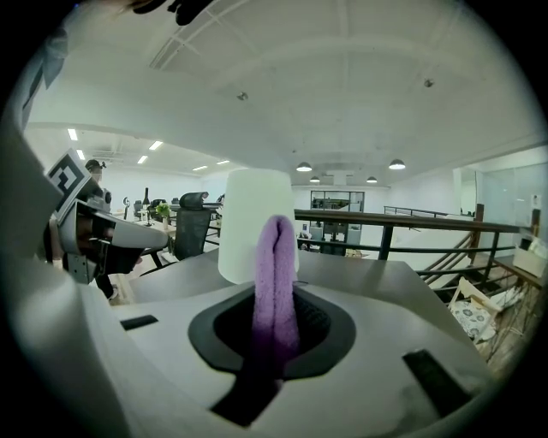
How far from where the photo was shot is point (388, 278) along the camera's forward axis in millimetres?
451

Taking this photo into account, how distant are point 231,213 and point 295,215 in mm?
762

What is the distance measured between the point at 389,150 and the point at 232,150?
5214 millimetres

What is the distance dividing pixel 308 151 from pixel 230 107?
322.8cm

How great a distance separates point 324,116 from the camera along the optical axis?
108.39 inches

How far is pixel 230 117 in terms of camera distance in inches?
98.15

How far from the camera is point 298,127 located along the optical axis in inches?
129.78

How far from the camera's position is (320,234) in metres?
7.532

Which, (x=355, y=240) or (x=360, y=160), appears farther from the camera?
(x=355, y=240)

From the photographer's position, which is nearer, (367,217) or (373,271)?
(373,271)

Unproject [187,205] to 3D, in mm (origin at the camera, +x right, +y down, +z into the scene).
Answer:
(-840, -102, 1086)

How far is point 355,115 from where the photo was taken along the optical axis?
249.1cm

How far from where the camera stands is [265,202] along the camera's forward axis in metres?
0.184

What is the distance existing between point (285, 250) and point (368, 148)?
217.04 inches

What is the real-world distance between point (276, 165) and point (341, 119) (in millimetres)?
2942

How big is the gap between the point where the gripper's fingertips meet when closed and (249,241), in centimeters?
8.1

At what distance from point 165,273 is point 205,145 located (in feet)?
9.284

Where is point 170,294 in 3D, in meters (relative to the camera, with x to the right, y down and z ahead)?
(-0.375, 0.281, 0.345)

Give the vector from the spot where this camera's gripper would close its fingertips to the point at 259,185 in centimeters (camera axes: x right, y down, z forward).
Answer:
(-1.7, -9.9, 7.8)

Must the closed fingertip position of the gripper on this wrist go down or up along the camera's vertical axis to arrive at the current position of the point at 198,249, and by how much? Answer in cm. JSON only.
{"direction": "down", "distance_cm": 23.4}

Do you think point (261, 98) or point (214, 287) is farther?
point (261, 98)

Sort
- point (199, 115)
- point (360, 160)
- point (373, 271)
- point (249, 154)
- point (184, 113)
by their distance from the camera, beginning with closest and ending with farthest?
point (373, 271)
point (184, 113)
point (199, 115)
point (249, 154)
point (360, 160)

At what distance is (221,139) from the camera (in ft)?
8.668

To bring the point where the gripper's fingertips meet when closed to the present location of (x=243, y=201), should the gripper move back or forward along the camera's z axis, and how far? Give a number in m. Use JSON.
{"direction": "forward", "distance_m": 0.079}

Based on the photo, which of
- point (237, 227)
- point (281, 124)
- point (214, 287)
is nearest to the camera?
point (237, 227)

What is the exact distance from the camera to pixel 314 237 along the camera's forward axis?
25.058ft

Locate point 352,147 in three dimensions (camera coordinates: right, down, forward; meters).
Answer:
(2.759, -2.480, 3.923)
